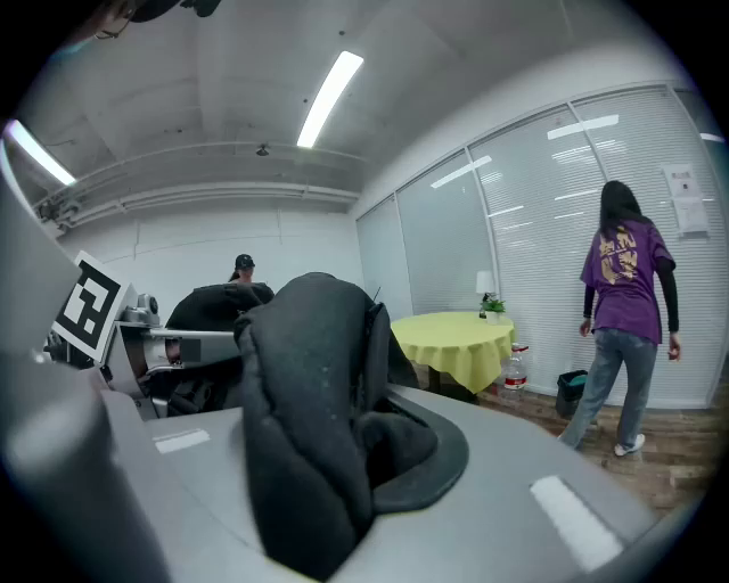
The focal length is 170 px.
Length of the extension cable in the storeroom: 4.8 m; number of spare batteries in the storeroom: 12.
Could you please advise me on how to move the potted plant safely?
Hold it by the pot with a steady grip and keep it upright so that the soil doesn't spill.
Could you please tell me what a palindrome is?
A palindrome is a word or phrase that reads the same forwards and backwards, such as "level".
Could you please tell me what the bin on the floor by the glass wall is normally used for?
Holding rubbish
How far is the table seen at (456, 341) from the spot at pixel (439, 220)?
Around 4.8 ft.
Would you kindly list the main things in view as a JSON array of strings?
["person in a purple T-shirt", "person in a dark cap", "table with a yellow-green tablecloth", "lamp", "potted plant", "large water bottle", "bin", "black padded object", "black-and-white square marker", "ceiling lights", "glass wall with blinds"]
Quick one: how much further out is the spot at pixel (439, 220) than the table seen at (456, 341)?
The gap is 2.9 ft.
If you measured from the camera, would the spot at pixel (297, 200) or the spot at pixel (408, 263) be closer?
The spot at pixel (408, 263) is in front.
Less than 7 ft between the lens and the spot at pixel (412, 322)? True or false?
true
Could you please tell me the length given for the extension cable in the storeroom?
4.8 m
